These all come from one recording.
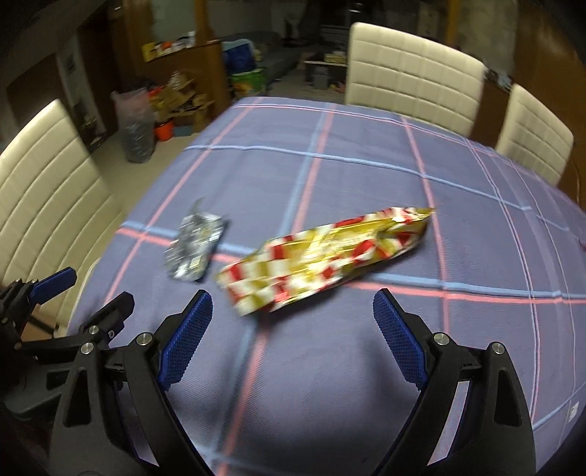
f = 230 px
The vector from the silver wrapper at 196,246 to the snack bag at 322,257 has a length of 11.2 cm.
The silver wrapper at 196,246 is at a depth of 19.1 cm.
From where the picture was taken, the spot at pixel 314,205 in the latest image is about 22.9 cm away.
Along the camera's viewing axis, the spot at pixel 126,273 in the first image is 18.1 cm out.
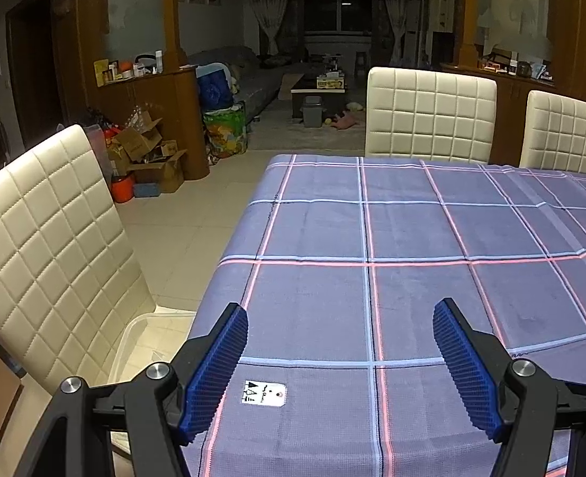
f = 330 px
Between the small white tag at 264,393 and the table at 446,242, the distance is 35.3 cm.
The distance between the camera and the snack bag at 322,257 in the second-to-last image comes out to 16.8 cm.
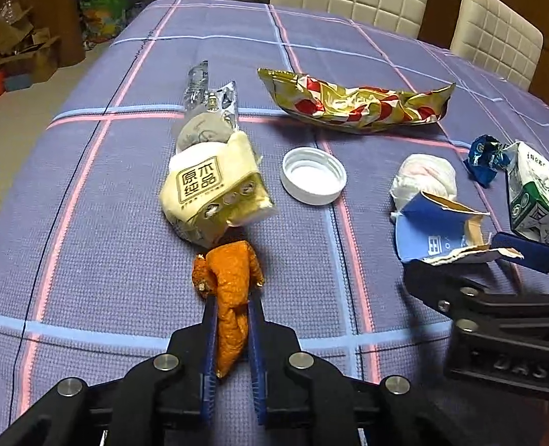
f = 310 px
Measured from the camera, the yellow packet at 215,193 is 13.4 cm away.
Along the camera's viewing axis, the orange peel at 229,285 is 10.6 cm out.
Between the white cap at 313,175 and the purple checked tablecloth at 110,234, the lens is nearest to the purple checked tablecloth.
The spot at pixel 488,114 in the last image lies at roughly 35.7 cm from the camera.
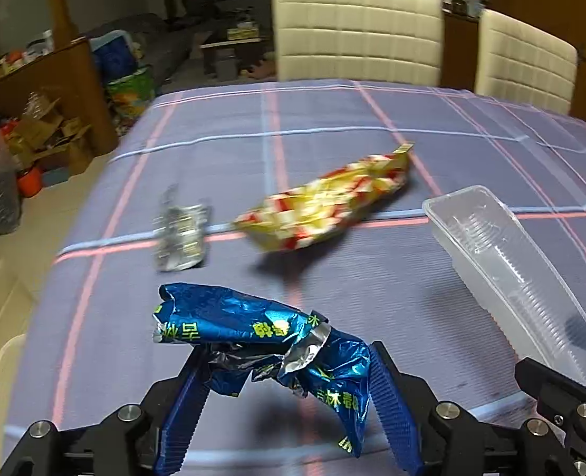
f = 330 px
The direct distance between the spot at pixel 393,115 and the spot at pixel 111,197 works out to 37.4 cm.
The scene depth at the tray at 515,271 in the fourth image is 15.1 cm.
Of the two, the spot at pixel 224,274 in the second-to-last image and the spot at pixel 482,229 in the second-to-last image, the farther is the spot at pixel 482,229 in the second-to-last image.
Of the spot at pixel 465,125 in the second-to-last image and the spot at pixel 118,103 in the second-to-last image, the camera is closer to the spot at pixel 118,103 in the second-to-last image.
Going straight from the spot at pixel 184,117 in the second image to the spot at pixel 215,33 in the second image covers 291.4 cm.
